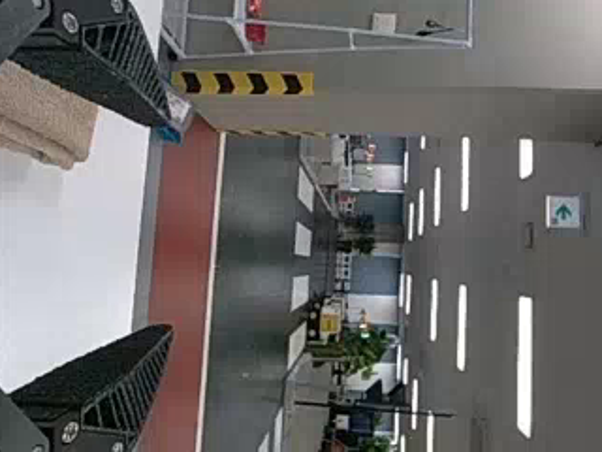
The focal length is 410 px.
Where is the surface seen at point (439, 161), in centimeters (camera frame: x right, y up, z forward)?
(292.4, 137.3, 842.9)

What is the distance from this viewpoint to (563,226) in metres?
2.775

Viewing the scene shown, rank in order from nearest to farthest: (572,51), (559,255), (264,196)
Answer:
(572,51) → (559,255) → (264,196)

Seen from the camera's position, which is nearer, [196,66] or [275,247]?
[196,66]

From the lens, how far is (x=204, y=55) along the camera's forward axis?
2.238 m

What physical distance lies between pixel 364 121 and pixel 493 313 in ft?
10.838

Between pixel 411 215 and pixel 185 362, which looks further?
pixel 411 215

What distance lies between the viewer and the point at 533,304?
3.623 meters

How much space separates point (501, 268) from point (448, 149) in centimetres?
382.1

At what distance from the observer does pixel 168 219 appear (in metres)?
2.381

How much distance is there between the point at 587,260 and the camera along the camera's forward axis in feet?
9.008

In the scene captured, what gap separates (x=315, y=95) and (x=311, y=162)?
5.439 meters

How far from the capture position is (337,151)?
8.456m

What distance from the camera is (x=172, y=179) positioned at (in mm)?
2394

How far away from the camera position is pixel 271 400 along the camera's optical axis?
18.112ft

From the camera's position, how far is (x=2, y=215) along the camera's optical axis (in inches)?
14.16

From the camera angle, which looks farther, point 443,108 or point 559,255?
point 559,255

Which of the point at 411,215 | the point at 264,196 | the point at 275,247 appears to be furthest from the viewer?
the point at 411,215

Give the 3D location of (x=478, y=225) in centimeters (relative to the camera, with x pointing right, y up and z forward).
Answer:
(248.9, 1.3, 554.1)

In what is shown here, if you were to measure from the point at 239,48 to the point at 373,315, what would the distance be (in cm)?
1260.8

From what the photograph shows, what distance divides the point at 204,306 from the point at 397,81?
6.553 feet

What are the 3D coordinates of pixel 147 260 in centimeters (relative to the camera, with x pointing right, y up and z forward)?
(-78.6, -17.9, 216.7)

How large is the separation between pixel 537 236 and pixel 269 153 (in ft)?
9.682
